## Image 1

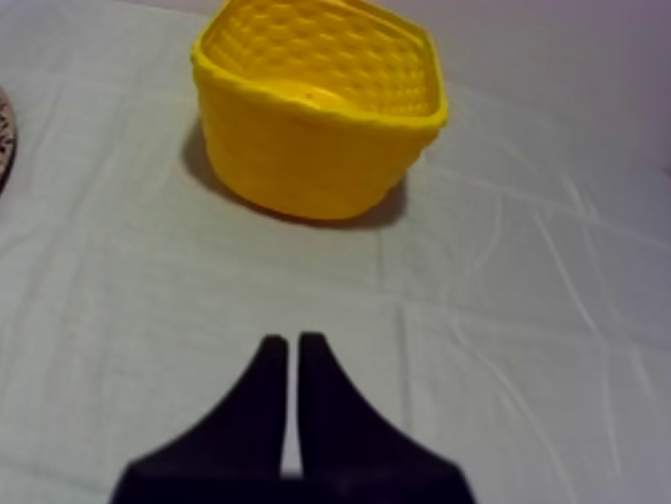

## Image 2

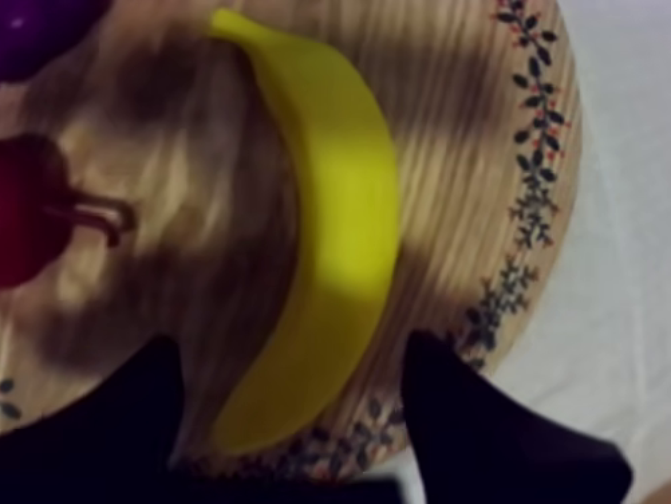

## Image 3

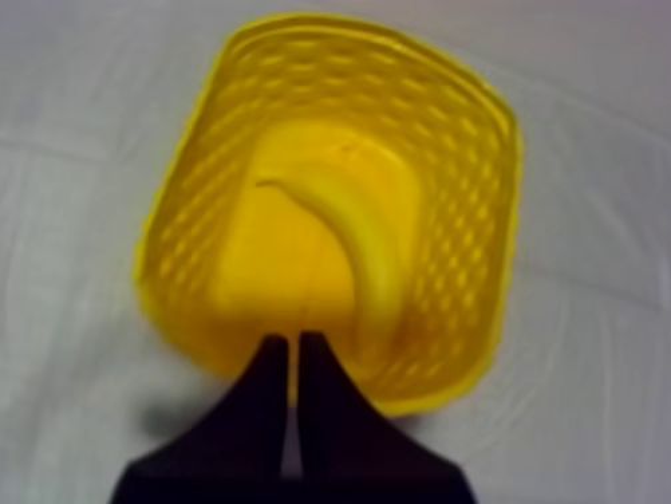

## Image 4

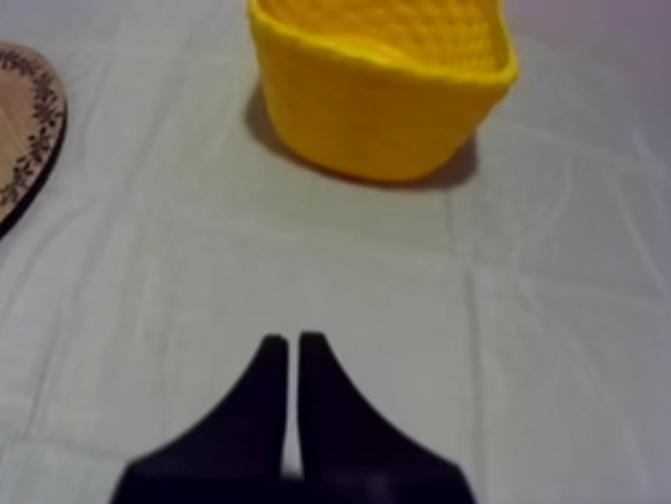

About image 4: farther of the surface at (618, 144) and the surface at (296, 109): The surface at (618, 144)
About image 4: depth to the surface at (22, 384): 0.228 m
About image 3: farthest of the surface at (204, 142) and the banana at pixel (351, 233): The banana at pixel (351, 233)
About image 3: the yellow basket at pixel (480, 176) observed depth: 0.315 m
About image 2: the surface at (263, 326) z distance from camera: 0.182 m
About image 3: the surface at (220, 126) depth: 0.286 m
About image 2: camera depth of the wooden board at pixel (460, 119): 0.188 m
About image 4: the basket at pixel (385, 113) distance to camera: 0.303 m
